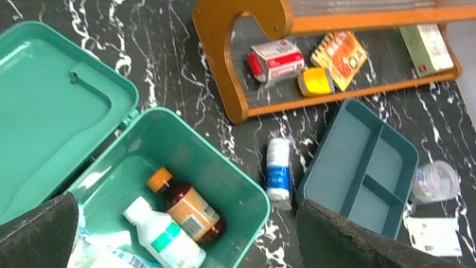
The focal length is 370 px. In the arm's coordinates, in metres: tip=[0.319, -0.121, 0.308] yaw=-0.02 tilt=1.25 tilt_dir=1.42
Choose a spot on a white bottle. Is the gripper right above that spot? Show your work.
White bottle: pixel (173, 249)
Spot straight below the gripper: (103, 257)
Error right in the image ≈ 0.075 m
Error up in the image ≈ 0.012 m
Image right, in the arm's axes = (cos(yaw), sin(yaw)) = (cos(-0.02), sin(-0.02)) = (1.000, -0.020)
Image up, in the arm's axes = (-sin(yaw), cos(yaw)) = (0.020, 1.000)
Move = error right · image right + error up · image up = 0.075 · (1.000, -0.020) + 0.012 · (0.020, 1.000) = (0.075, 0.011) m
Target = tip + move = (0.319, -0.121) + (0.075, 0.011) = (0.394, -0.110) m
Distance to move = √(0.075² + 0.011²) = 0.076 m
Lined up (within 0.02 m)? 0.076 ≥ 0.02, so no
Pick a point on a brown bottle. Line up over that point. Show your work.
Brown bottle: pixel (190, 211)
Spot straight below the gripper: (103, 257)
Error right in the image ≈ 0.094 m
Error up in the image ≈ 0.055 m
Image right, in the arm's axes = (cos(yaw), sin(yaw)) = (cos(-0.02), sin(-0.02)) = (1.000, -0.020)
Image up, in the arm's axes = (-sin(yaw), cos(yaw)) = (0.020, 1.000)
Move = error right · image right + error up · image up = 0.094 · (1.000, -0.020) + 0.055 · (0.020, 1.000) = (0.095, 0.053) m
Target = tip + move = (0.319, -0.121) + (0.095, 0.053) = (0.414, -0.068) m
Distance to move = √(0.095² + 0.053²) = 0.109 m
Already lined up (within 0.02 m)? 0.109 ≥ 0.02, so no
